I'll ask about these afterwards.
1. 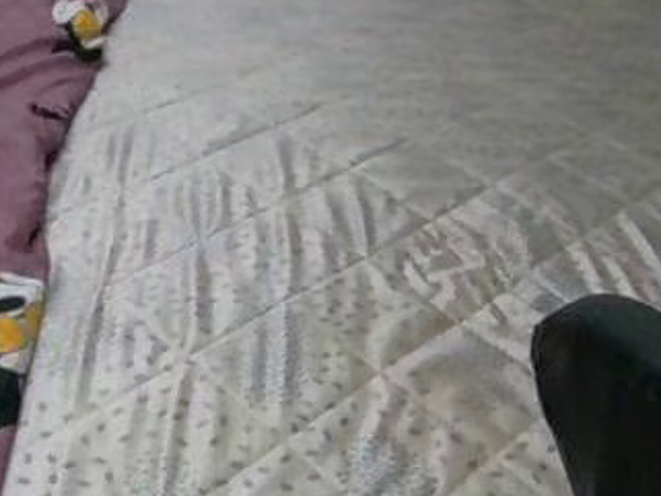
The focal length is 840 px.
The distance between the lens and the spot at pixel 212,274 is 65.8 centimeters.
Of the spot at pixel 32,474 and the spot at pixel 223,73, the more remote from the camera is the spot at pixel 223,73.
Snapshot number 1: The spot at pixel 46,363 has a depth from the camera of 55.6 centimeters.
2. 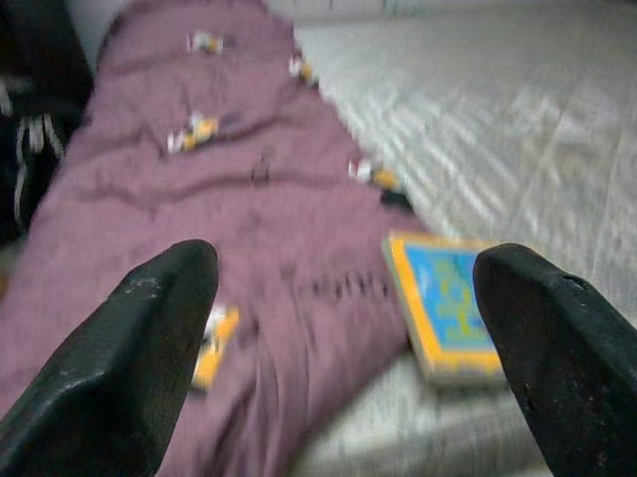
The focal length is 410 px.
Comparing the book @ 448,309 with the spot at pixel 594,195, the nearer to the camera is the book @ 448,309.
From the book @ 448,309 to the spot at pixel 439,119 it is 48.9 centimeters.
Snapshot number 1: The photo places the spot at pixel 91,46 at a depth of 86.8 centimeters.
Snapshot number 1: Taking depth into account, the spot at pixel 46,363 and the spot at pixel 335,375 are 20.3 centimeters apart.
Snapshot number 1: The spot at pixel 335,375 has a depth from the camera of 60.3 centimeters.
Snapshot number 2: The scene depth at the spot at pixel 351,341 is 31.7 centimeters.
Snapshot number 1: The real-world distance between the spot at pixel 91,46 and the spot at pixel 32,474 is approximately 52.3 centimeters.
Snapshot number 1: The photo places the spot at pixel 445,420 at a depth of 59.2 centimeters.
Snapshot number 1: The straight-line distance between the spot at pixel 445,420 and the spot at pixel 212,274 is 20.7 centimeters.
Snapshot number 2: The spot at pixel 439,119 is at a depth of 74.5 centimeters.
